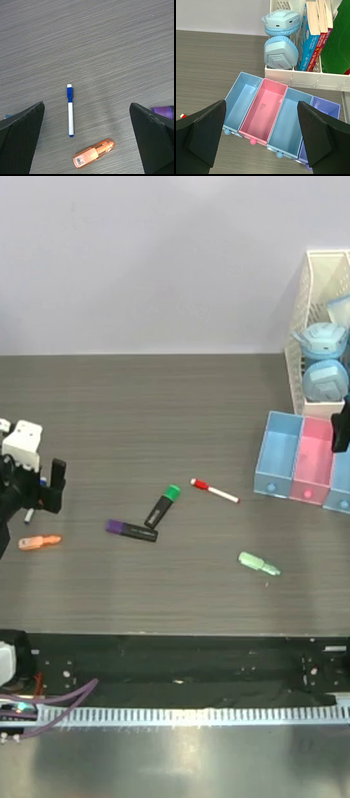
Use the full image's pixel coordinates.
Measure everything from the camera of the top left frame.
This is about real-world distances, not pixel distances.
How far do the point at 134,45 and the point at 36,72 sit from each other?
9.45 inches

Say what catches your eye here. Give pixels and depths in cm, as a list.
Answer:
- thin white blue-capped pen (70, 110): 30.0 cm

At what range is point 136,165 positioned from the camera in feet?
0.86

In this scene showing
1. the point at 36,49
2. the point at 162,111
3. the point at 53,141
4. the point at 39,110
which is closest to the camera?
the point at 39,110

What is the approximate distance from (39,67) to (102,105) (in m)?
0.18

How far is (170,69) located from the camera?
0.30 metres

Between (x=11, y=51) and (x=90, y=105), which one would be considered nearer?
(x=90, y=105)

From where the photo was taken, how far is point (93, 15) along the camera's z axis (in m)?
0.36

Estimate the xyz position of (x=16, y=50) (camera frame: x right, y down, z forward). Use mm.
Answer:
(-181, -94, 369)

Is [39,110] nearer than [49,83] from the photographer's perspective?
Yes

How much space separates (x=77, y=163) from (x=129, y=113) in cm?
14.1

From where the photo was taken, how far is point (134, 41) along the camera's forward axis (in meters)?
0.33

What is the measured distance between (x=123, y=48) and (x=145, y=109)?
0.24 meters

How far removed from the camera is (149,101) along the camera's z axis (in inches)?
11.43

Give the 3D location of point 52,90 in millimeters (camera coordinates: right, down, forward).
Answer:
(-78, 9, 327)

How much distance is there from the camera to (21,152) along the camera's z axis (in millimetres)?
100

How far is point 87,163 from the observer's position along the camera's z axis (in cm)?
26.5

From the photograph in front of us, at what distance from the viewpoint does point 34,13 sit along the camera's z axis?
392 millimetres
